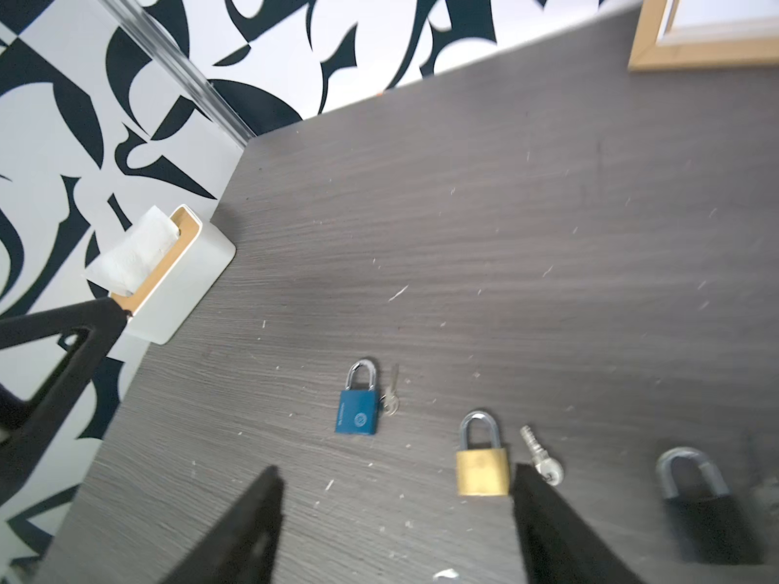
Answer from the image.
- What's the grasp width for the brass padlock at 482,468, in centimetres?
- It measures about 3.6 centimetres.
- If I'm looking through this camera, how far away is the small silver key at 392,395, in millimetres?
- About 291 millimetres from the camera.
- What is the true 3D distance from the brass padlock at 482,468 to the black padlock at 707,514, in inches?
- The distance is about 4.7 inches.
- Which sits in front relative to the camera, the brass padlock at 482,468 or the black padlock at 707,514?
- The black padlock is in front.
